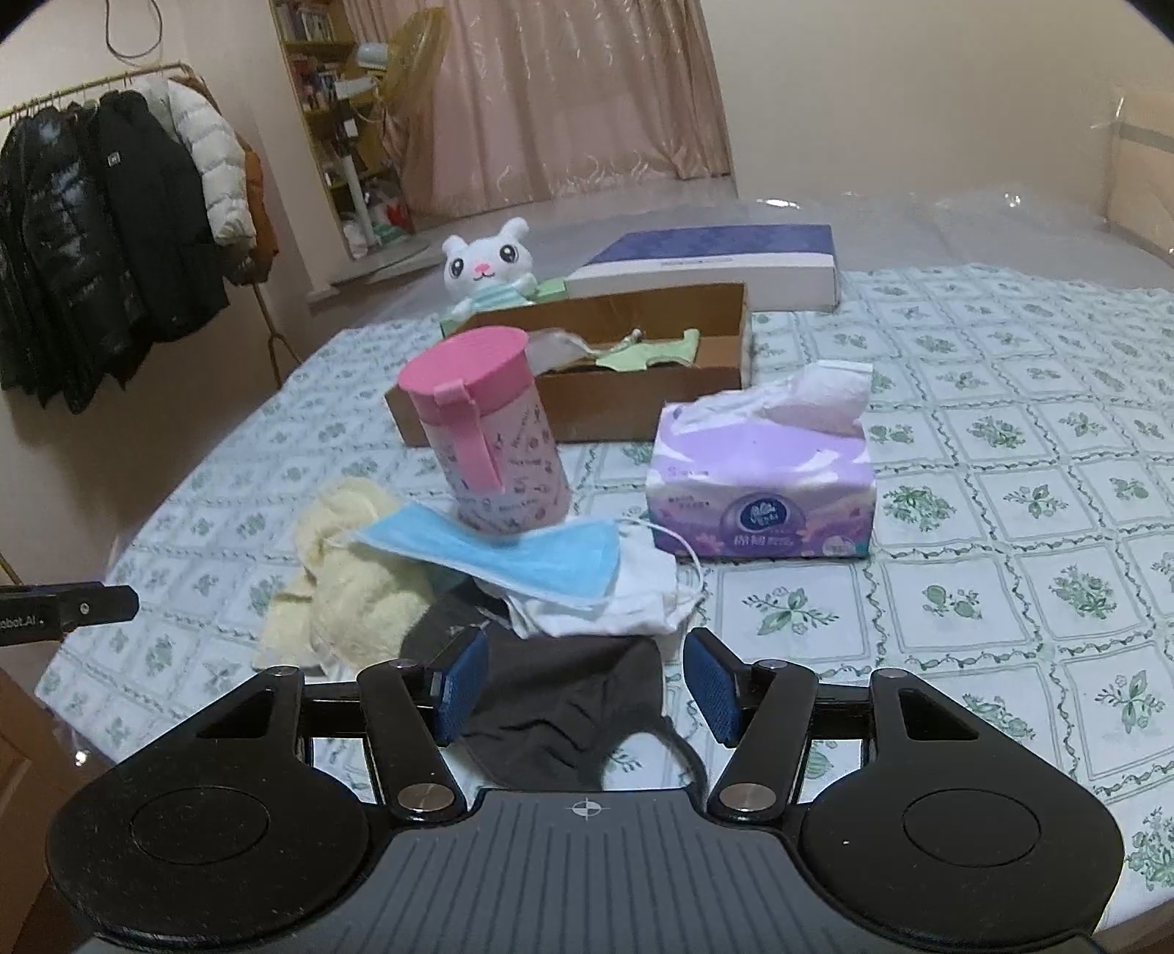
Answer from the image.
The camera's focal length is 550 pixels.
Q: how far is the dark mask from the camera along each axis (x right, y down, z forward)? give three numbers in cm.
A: (-1.1, 9.4, 24.9)
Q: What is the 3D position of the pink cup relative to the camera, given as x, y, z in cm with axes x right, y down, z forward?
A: (-6.3, -4.7, 34.3)
